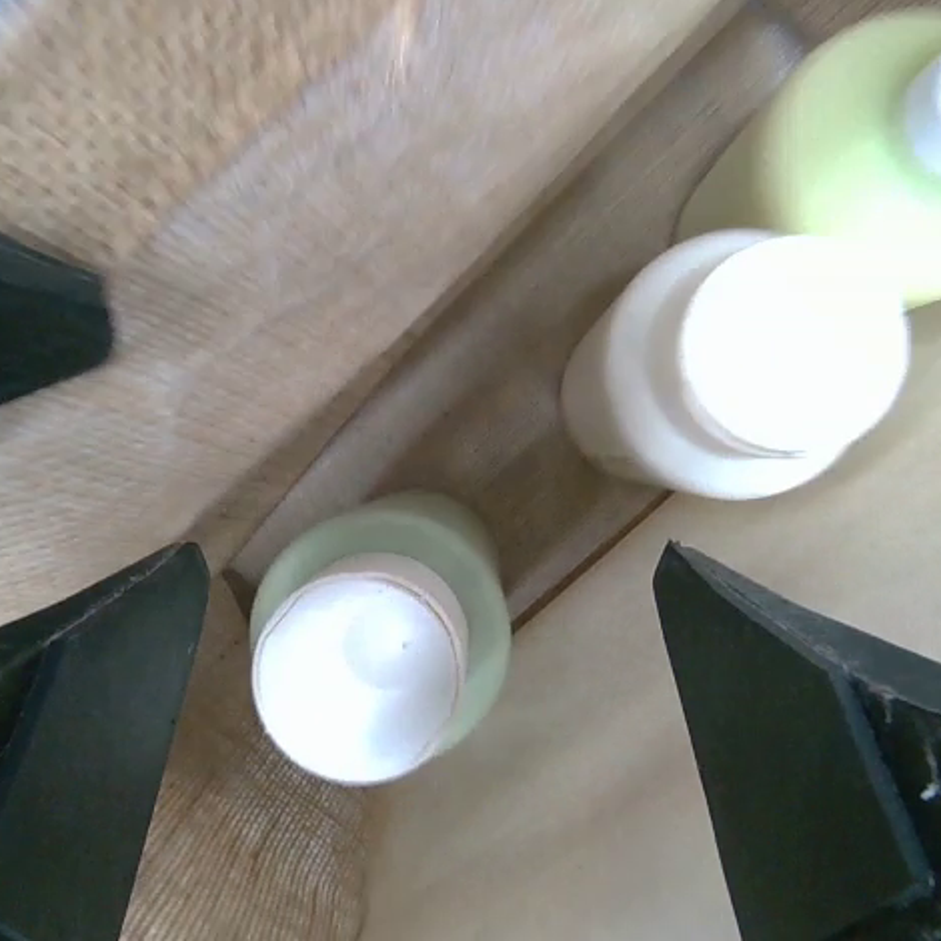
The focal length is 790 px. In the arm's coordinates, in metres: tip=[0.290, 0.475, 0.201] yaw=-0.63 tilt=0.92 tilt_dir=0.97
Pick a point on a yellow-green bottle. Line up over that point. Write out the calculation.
Yellow-green bottle: at (915, 139)
Where the gripper would land: (437, 550)
Gap right in the picture ≈ 0.104 m
Gap up in the picture ≈ 0.090 m
Picture right, in the arm's axes = (cos(yaw), sin(yaw)) = (cos(-0.63), sin(-0.63)) = (0.808, -0.589)
Picture up, in the arm's axes = (-sin(yaw), cos(yaw)) = (0.589, 0.808)
Move = gap right × picture right + gap up × picture up = 0.104 × (0.808, -0.589) + 0.090 × (0.589, 0.808) = (0.137, 0.011) m
Target = tip + move = (0.290, 0.475) + (0.137, 0.011) = (0.427, 0.486) m
Distance to move = √(0.137² + 0.011²) = 0.137 m
Lined up before moving (within 0.02 m)? 0.137 ≥ 0.02, so no
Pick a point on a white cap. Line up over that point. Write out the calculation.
White cap: at (359, 675)
Where the gripper would land: (437, 550)
Gap right in the picture ≈ -0.015 m
Gap up in the picture ≈ -0.025 m
Picture right, in the arm's axes = (cos(yaw), sin(yaw)) = (cos(-0.63), sin(-0.63)) = (0.808, -0.589)
Picture up, in the arm's axes = (-sin(yaw), cos(yaw)) = (0.589, 0.808)
Move = gap right × picture right + gap up × picture up = -0.015 × (0.808, -0.589) + (-0.025) × (0.589, 0.808) = (-0.027, -0.011) m
Target = tip + move = (0.290, 0.475) + (-0.027, -0.011) = (0.263, 0.464) m
Distance to move = √((-0.027)² + (-0.011)²) = 0.029 m
Lined up before moving (within 0.02 m)? 0.029 ≥ 0.02, so no
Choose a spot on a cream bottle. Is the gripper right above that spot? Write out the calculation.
Cream bottle: at (751, 355)
Where the gripper would land: (437, 550)
Gap right in the picture ≈ 0.065 m
Gap up in the picture ≈ 0.042 m
Picture right, in the arm's axes = (cos(yaw), sin(yaw)) = (cos(-0.63), sin(-0.63)) = (0.808, -0.589)
Picture up, in the arm's axes = (-sin(yaw), cos(yaw)) = (0.589, 0.808)
Move = gap right × picture right + gap up × picture up = 0.065 × (0.808, -0.589) + 0.042 × (0.589, 0.808) = (0.077, -0.004) m
Target = tip + move = (0.290, 0.475) + (0.077, -0.004) = (0.367, 0.471) m
Distance to move = √(0.077² + (-0.004)²) = 0.077 m
Lined up (within 0.02 m)? 0.077 ≥ 0.02, so no
